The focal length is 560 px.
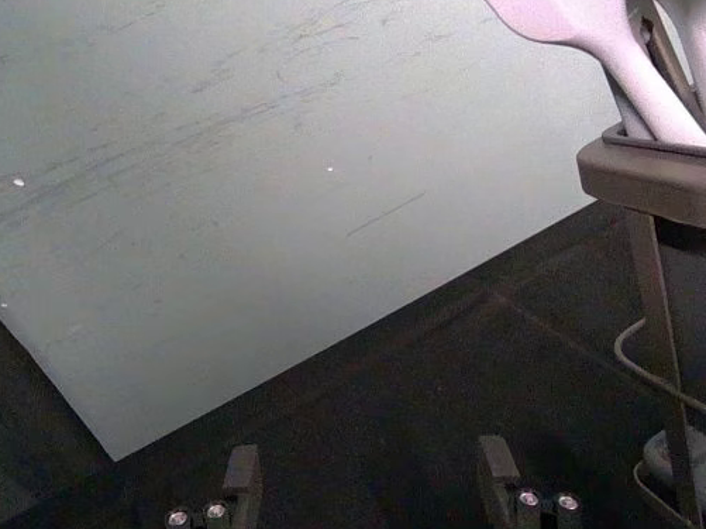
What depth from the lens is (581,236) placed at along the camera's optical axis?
17.26 inches

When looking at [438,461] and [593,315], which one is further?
[593,315]

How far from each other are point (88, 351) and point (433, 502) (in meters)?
0.523

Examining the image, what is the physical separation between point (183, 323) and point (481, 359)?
0.446 metres

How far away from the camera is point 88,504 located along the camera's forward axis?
395 mm

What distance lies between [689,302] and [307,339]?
62.3 cm

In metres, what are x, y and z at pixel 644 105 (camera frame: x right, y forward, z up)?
(0.080, 0.150, 0.044)

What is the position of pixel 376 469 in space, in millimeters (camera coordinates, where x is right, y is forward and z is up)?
(14, 327, -118)

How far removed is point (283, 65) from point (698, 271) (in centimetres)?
55.4

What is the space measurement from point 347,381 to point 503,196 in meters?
0.485

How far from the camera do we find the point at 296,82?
2.109 ft

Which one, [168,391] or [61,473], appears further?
[168,391]

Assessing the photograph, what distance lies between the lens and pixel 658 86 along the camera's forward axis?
0.482 ft

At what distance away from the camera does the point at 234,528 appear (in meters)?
0.146

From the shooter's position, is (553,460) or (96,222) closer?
(553,460)

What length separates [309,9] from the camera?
0.619m

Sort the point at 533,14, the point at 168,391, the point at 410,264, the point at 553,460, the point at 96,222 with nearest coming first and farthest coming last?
the point at 533,14 → the point at 553,460 → the point at 96,222 → the point at 168,391 → the point at 410,264

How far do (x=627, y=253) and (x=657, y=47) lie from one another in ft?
0.923

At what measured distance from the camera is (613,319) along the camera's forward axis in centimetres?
35.3

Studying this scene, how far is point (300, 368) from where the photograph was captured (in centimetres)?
43.2

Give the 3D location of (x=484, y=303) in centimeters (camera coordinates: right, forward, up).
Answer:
(9.6, 41.1, -2.9)

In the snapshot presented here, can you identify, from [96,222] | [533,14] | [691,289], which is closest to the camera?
[533,14]

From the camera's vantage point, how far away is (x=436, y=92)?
705 millimetres
